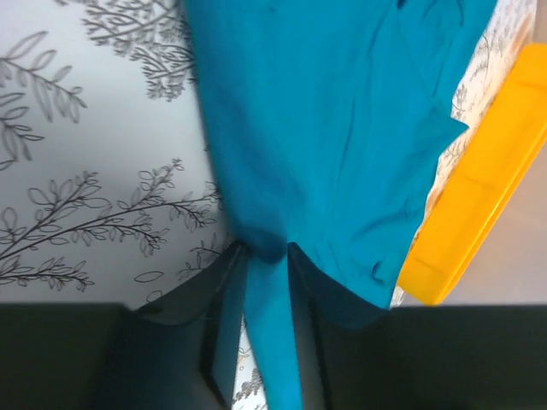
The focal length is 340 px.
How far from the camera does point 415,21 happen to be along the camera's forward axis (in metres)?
0.168

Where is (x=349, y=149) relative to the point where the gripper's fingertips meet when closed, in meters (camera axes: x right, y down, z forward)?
(0.045, -0.049, 0.027)

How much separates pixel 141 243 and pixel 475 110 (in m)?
0.393

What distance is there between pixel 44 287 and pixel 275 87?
9.4 cm

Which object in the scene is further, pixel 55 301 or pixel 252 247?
pixel 252 247

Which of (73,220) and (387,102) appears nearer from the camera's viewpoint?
(73,220)

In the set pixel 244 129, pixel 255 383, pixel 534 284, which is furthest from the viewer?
pixel 534 284

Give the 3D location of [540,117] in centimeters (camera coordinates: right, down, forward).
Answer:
(31.2, -10.3, 37.7)

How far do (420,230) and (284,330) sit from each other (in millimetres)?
307

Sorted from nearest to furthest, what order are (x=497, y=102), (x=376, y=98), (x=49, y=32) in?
(x=49, y=32), (x=376, y=98), (x=497, y=102)

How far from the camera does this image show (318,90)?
0.446 feet

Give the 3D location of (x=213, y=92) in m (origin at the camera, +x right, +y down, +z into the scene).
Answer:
(-0.016, -0.034, 0.099)

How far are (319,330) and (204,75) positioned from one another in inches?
2.91

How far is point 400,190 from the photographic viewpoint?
0.261 metres

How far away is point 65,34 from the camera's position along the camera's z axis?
68mm

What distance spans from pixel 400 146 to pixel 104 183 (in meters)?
0.194

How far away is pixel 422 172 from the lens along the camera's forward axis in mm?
269

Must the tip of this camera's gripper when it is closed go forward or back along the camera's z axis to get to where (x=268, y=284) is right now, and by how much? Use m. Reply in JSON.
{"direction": "forward", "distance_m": 0.027}

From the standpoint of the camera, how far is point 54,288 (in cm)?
9.3

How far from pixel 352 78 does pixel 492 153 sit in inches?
13.85

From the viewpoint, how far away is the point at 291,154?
139 mm

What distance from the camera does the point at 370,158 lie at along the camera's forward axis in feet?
0.655

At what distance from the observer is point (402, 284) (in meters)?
0.466

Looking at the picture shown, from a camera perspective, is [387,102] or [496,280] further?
[496,280]

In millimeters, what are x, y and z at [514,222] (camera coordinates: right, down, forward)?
(441, 26, 590)

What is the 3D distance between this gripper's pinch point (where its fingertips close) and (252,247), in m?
0.005

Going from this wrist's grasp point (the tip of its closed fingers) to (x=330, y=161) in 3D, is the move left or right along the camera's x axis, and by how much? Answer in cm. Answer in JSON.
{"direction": "right", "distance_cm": 3.3}
